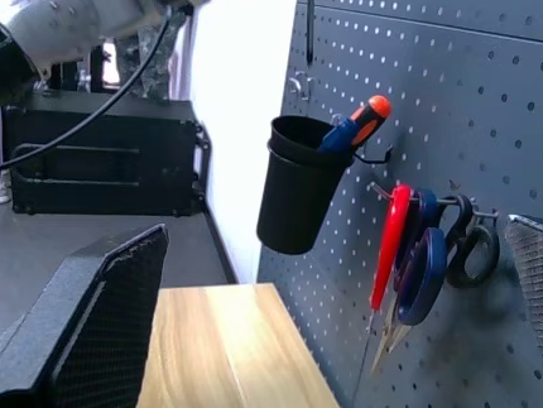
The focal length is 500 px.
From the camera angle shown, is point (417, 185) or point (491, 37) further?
point (417, 185)

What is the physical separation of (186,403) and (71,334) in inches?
19.20

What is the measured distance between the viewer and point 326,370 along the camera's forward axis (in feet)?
1.939

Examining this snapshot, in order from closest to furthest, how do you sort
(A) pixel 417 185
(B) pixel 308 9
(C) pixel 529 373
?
(C) pixel 529 373, (A) pixel 417 185, (B) pixel 308 9

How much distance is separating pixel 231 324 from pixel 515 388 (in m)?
0.399

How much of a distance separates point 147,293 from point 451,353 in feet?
1.109

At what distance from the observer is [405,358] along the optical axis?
43.5cm

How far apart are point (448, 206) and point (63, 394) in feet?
1.051

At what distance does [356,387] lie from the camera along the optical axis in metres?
0.521

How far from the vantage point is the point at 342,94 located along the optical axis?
553 mm

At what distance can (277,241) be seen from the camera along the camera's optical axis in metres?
0.482

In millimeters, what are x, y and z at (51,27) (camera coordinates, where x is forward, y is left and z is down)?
(346, 151, -122)

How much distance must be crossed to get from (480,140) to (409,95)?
10.0 centimetres

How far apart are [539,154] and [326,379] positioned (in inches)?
15.35

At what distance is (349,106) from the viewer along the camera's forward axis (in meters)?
0.539

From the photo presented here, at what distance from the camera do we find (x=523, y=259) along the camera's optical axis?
0.322ft

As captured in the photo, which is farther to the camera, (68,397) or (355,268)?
(355,268)

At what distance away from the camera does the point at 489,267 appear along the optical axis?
31.0cm

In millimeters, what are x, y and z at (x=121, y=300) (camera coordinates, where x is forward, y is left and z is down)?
(78, 23, 15)

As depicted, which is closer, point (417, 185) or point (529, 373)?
point (529, 373)

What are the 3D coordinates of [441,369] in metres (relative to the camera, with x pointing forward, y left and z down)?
(0.385, -0.135, 0.131)

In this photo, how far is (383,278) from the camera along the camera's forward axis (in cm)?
33.4

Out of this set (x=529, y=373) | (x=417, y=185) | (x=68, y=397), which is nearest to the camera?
(x=68, y=397)
